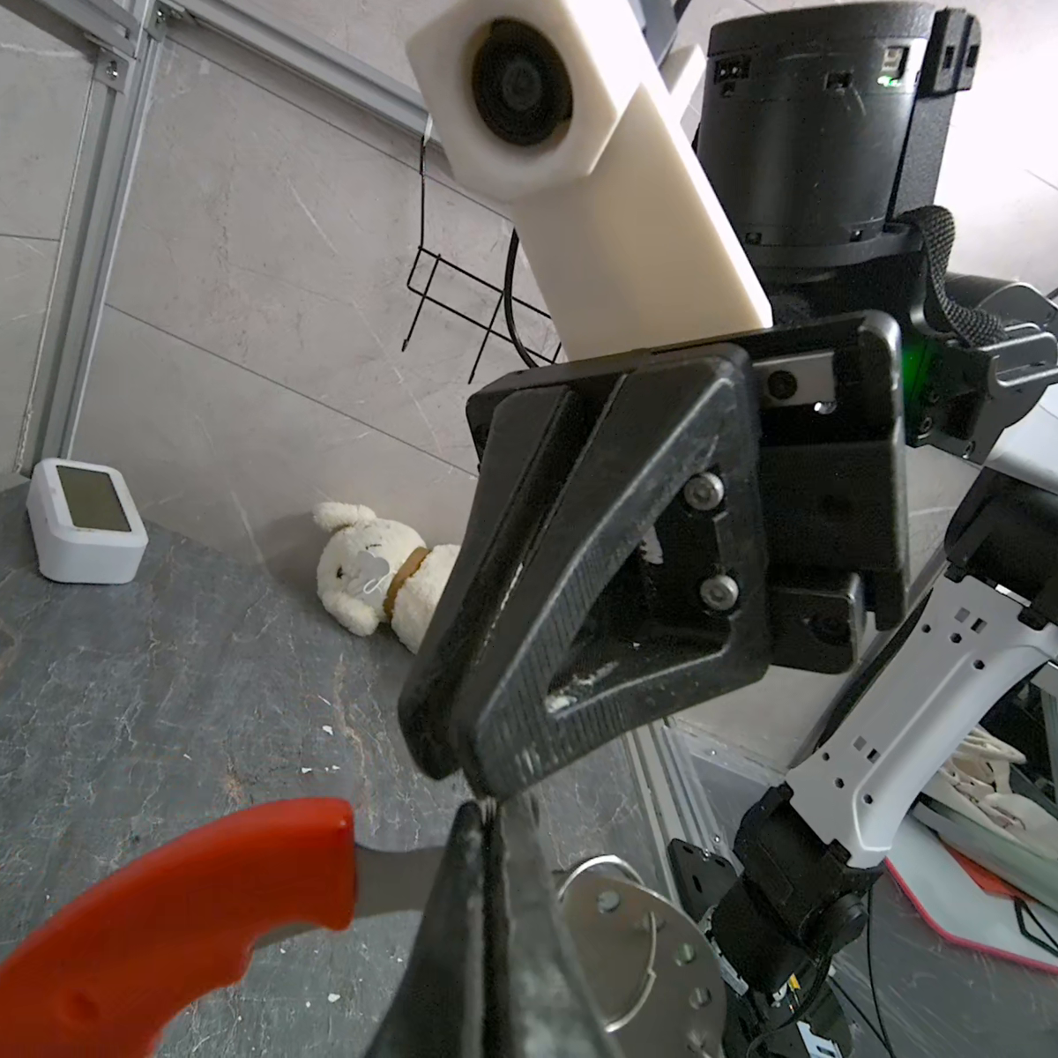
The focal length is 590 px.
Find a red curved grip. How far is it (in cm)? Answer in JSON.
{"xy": [262, 861], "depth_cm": 8.7}
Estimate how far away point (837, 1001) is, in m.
0.49
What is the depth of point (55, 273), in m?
0.60
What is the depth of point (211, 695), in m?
0.49
